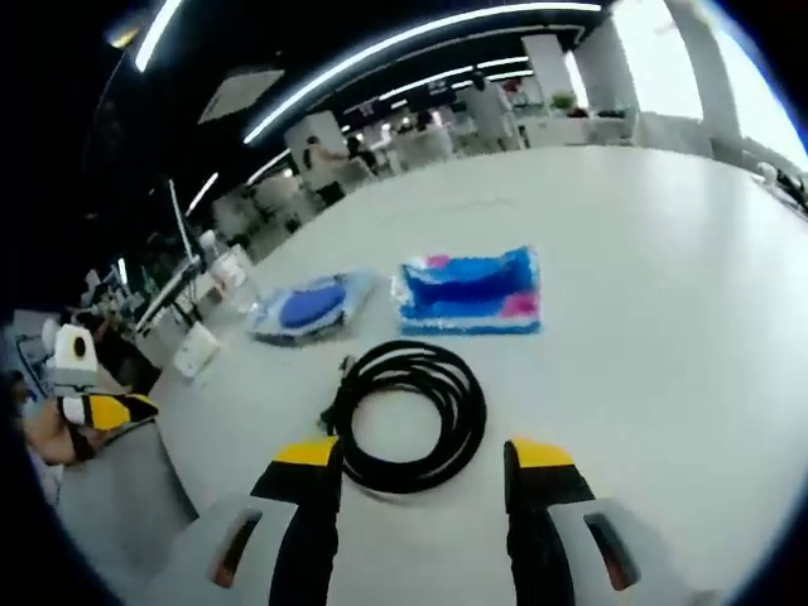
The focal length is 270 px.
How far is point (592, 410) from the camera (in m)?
0.13
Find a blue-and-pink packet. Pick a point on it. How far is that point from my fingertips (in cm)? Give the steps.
Where the fingertips would meet: at (439, 424), depth ≈ 12.8 cm
Blue-and-pink packet: at (474, 292), depth ≈ 23.4 cm
Ahead = object depth − fingertip depth = 23.4 − 12.8 = 10.6 cm
Right of the fingertips ≈ 3.9 cm
Down from the fingertips ≈ -7.6 cm
Total distance = √(ahead² + right² + down²) = √(10.6² + 3.9² + (-7.6)²) = 13.6 cm
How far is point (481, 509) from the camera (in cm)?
11.3
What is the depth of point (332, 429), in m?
0.18
